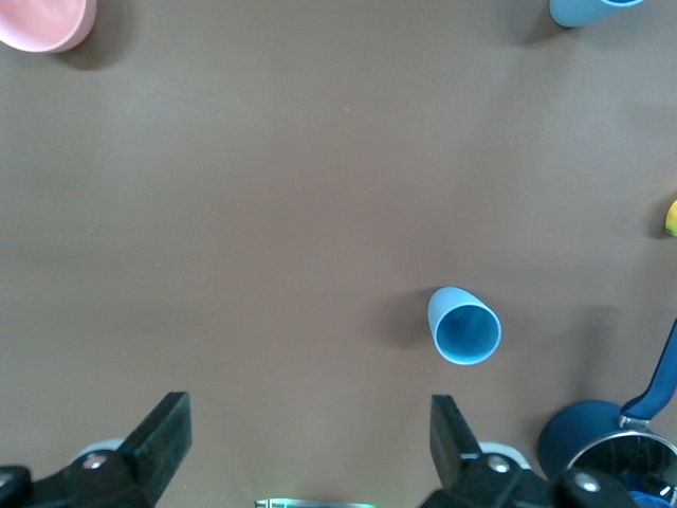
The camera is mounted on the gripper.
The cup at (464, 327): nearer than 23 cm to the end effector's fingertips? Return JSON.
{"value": false}
